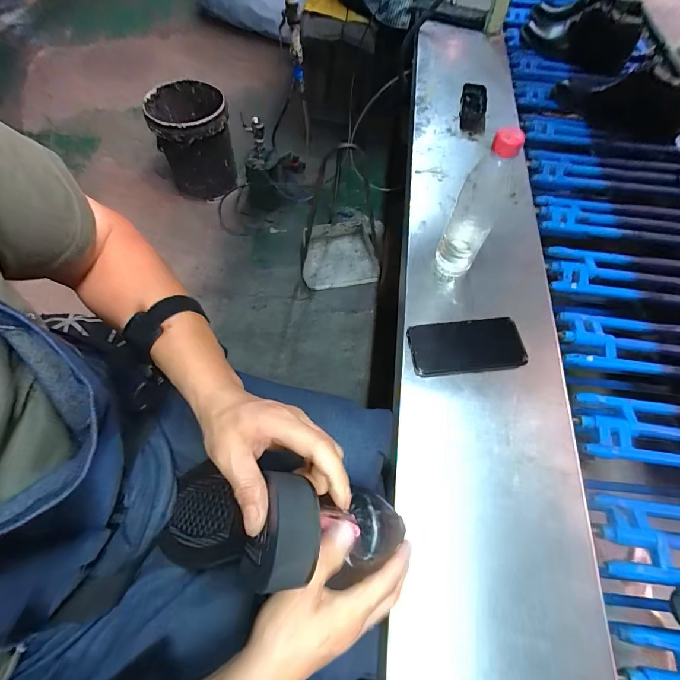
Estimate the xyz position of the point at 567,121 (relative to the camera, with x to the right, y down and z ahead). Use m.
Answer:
(0.567, -0.545, 0.898)

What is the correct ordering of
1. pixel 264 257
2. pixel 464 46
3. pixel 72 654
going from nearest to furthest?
pixel 72 654
pixel 464 46
pixel 264 257

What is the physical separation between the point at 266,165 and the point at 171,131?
16.40 inches

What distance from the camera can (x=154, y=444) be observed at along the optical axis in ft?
1.308

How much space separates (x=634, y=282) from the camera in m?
0.673

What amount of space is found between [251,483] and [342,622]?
0.415ft

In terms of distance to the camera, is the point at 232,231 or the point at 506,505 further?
the point at 232,231

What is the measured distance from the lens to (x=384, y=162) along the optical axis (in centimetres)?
170.6

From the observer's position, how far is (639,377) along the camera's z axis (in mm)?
616

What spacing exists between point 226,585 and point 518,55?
4.708 ft

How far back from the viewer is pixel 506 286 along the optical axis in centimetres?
62.2

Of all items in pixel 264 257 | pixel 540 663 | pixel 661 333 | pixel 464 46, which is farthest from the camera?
pixel 264 257

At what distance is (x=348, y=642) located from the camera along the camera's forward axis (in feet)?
0.896

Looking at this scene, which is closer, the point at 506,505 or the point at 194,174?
the point at 506,505

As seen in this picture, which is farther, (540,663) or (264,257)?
(264,257)

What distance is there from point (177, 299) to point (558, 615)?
0.523 metres

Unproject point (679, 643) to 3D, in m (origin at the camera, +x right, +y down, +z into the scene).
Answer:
(0.398, 0.355, 0.422)

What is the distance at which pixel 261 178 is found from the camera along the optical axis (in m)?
1.611

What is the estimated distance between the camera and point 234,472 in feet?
0.860

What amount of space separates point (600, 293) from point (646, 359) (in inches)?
5.39

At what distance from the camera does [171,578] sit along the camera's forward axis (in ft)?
1.194

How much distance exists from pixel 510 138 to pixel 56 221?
454 millimetres

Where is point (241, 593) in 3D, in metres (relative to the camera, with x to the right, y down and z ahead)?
(-0.095, 0.242, 0.345)
